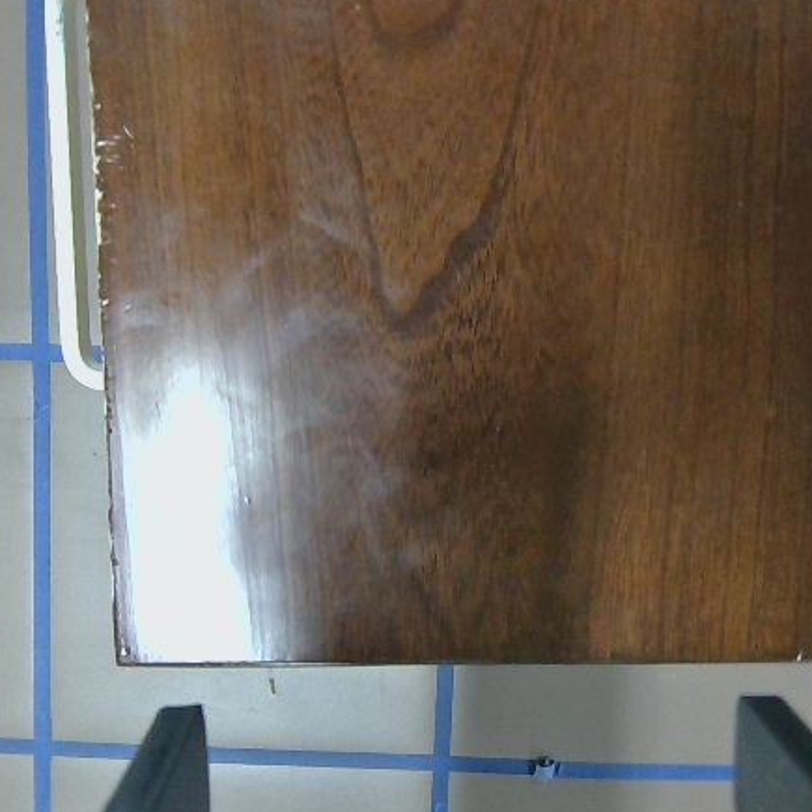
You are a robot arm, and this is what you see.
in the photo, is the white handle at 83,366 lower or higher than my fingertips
higher

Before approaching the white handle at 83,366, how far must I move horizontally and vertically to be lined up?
0.138 m left, 0.053 m up

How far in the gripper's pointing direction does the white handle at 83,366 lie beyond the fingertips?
approximately 0.189 m

